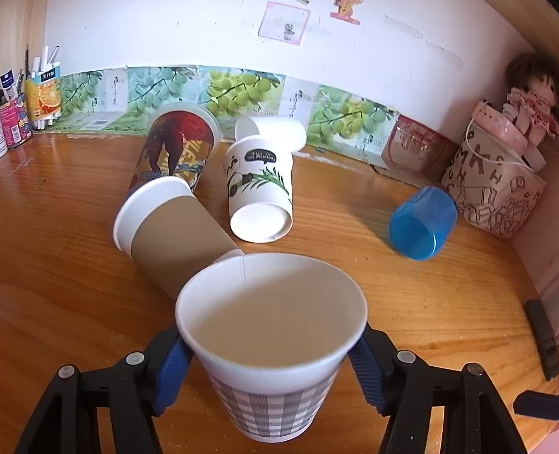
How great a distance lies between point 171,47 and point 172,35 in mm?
24

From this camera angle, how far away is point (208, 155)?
25.4 cm

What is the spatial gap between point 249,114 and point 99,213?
31.8 cm

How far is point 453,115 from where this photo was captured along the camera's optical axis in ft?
1.27

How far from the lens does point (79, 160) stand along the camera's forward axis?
27.2 centimetres

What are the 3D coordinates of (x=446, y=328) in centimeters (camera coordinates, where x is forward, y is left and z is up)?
(20.0, -17.0, -9.8)

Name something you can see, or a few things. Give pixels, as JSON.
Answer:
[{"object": "checked paper cup", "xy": [272, 346]}]

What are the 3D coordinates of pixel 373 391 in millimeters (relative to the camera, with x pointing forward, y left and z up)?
(71, -34, -57)

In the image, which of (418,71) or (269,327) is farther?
(418,71)

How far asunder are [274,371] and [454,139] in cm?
55.9

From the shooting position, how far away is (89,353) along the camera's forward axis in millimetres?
120

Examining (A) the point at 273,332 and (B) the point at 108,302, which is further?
(B) the point at 108,302

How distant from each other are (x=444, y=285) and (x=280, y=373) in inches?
10.33

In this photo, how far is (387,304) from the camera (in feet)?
0.69

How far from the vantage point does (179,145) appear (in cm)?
20.7

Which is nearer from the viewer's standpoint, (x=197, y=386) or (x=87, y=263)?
(x=197, y=386)

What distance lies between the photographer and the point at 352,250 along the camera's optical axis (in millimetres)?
251

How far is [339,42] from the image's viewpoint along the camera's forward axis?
1.092 feet
